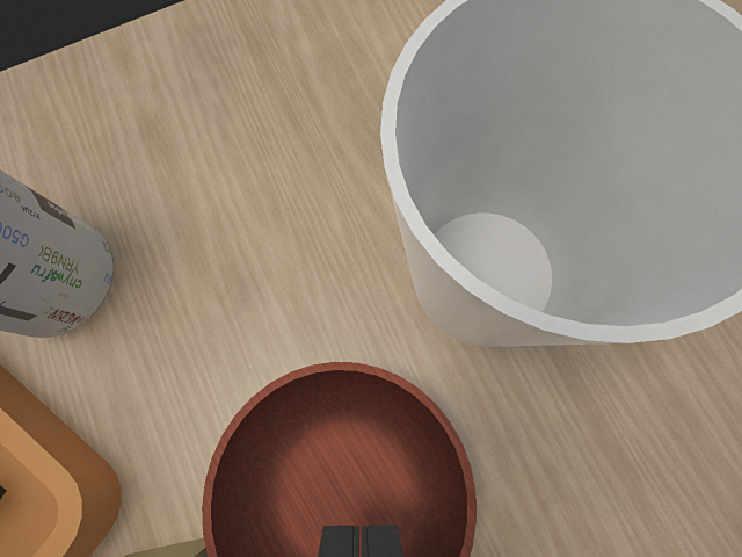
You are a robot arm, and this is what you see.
Find the depth of the spot at [20, 380]. Report lengths in millimetres.
=> 198 mm.
Teleop check — nudging the hand 100 mm forward, would it still be short of the cup? Reply YES or NO.
=> NO.
If you want to line up with the cup, is it a left or a right move?
=> Right.
Sideways move to line up with the bowl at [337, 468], please. Report lengths in millimetres.
=> Left: 9 mm.
To line the tool tip up with the cup, do you move up or down in the image?
=> Up.
Find which of the spot at [637, 489] and the spot at [179, 232] is closer to the robot's fingertips.
=> The spot at [637, 489].
How far does the TCP still need to travel forward to reach the level of the bowl? Report lengths in millimetres.
=> 40 mm.
In the image from the wrist camera, what shift lines the gripper up on the spot at [20, 380]? Report lengths in millimetres.
=> Left: 141 mm; up: 12 mm.
